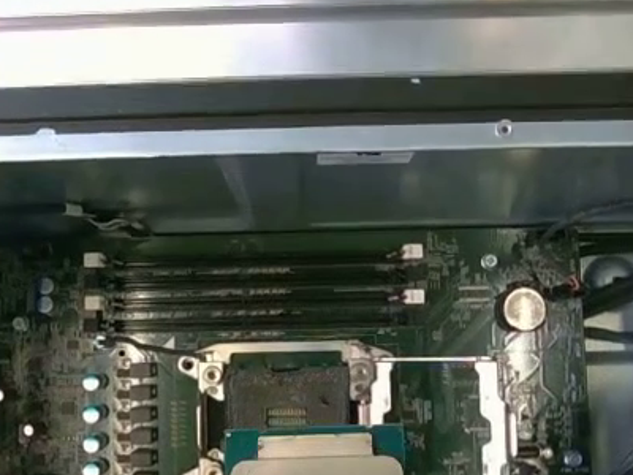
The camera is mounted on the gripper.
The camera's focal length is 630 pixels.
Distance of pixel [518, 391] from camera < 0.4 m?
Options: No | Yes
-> Yes
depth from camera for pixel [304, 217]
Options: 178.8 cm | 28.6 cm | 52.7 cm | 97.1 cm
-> 28.6 cm
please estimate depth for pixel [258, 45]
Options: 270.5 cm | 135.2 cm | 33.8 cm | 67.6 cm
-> 33.8 cm
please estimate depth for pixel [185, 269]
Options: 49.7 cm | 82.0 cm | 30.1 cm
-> 30.1 cm
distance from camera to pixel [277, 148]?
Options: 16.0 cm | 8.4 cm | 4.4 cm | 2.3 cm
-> 16.0 cm
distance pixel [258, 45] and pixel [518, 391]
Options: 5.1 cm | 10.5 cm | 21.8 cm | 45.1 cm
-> 21.8 cm
